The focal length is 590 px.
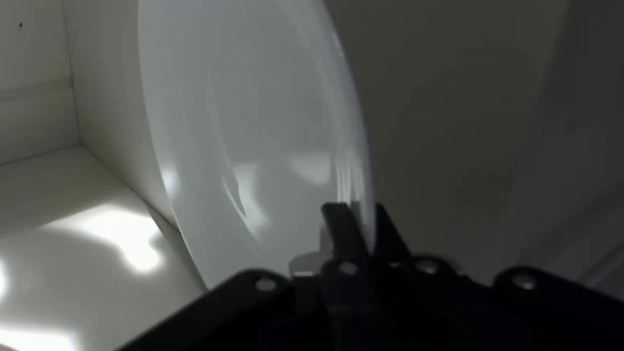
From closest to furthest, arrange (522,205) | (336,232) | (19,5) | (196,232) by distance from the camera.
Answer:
(336,232) < (522,205) < (196,232) < (19,5)

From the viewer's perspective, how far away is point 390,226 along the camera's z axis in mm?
154

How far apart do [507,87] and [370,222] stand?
47mm

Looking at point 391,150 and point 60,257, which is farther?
point 60,257

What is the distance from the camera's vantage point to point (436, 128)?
0.167 meters

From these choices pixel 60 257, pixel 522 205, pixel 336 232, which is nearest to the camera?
pixel 336 232

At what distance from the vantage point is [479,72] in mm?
152

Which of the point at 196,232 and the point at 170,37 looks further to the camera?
the point at 196,232

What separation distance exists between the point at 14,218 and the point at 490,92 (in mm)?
276

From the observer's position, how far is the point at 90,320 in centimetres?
26.3

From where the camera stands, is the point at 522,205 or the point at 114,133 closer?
the point at 522,205

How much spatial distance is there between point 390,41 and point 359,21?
1.2 centimetres

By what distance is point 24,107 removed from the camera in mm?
362

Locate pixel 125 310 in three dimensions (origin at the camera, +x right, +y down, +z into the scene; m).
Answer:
(-0.088, 0.064, 0.270)

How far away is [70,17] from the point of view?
0.347m

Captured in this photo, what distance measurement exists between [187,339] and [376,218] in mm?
69

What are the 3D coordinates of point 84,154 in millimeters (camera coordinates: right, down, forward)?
(-157, -15, 390)

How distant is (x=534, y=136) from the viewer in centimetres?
15.3

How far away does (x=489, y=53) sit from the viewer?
149 millimetres

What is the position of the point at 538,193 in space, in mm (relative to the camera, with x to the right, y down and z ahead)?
(65, 5, 178)

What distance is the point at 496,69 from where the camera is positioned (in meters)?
0.149

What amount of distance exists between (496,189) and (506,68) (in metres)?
0.032
